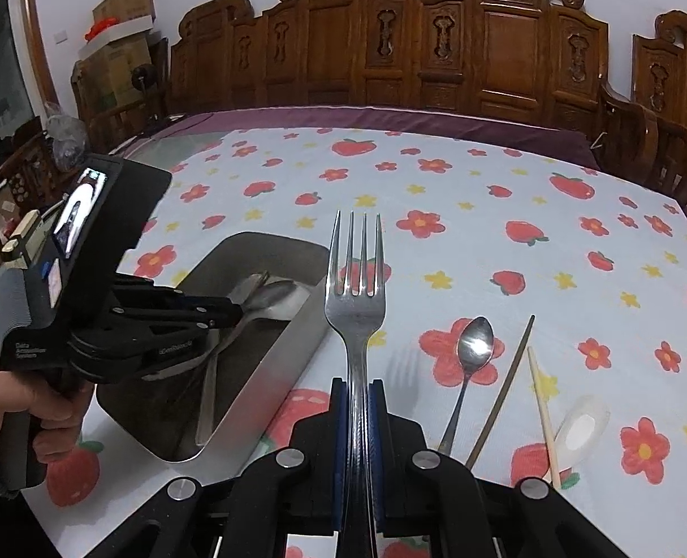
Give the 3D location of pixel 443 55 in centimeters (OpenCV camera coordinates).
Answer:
(34.7, -81.4, 102.9)

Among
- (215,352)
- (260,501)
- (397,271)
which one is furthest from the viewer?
(397,271)

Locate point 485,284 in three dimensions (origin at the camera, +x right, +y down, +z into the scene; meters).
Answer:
(0.136, 0.004, 0.315)

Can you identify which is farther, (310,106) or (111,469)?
(310,106)

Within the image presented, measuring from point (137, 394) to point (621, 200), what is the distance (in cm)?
68.6

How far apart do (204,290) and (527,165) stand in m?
0.52

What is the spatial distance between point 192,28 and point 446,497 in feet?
7.01

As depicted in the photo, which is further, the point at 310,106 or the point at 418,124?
the point at 310,106

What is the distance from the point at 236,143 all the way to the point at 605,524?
86.2 cm

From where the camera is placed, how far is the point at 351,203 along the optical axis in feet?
1.47

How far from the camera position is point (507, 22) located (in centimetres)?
86.3

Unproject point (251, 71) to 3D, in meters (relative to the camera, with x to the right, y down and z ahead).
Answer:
(-0.439, -0.986, 1.397)

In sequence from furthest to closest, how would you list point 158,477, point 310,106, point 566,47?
point 310,106
point 566,47
point 158,477

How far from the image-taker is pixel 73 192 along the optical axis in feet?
0.48

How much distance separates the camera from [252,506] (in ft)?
0.19

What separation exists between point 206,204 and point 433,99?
3.210 ft

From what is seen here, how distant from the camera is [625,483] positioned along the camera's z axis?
153 mm

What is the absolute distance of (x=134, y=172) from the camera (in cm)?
12.9

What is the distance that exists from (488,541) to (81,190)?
214 millimetres

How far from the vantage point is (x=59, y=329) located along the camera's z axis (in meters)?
0.12

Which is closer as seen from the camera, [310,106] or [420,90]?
[420,90]

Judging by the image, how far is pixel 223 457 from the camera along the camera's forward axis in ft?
0.61

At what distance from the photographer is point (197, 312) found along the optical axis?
214 mm
